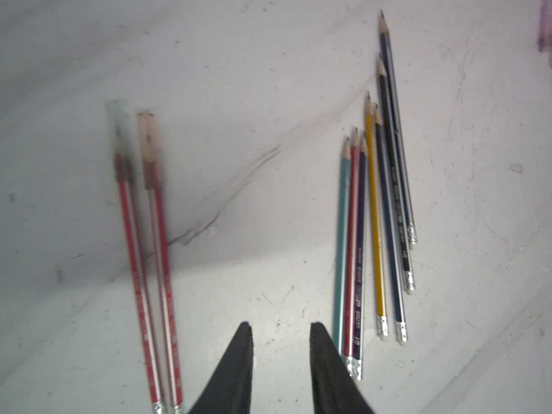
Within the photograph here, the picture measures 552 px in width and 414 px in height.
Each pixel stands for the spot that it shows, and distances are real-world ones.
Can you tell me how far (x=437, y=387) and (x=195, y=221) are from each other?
24.1cm

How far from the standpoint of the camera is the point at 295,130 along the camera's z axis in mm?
179

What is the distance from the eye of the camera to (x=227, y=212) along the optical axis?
0.170 metres

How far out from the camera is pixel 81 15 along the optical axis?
156 millimetres

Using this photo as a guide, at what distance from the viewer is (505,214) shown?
21.2cm

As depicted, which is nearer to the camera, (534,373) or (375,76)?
(375,76)

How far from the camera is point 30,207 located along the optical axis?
0.151m

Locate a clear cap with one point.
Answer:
(116, 114)

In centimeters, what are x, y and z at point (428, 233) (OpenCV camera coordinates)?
(13.3, 2.1, 19.8)

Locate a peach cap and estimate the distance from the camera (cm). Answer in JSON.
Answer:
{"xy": [146, 132], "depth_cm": 16.0}

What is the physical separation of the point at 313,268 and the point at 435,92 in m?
0.181

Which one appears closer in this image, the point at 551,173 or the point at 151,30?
the point at 151,30

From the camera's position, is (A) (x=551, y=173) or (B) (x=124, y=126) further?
(A) (x=551, y=173)

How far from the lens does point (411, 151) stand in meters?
0.196

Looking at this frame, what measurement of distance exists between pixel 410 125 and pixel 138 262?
23.4cm

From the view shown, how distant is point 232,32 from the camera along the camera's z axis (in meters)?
0.172

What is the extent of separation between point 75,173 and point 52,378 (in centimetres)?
12.2

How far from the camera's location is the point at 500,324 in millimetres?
210

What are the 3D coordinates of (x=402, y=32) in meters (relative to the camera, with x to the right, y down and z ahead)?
(0.110, -0.142, 0.195)
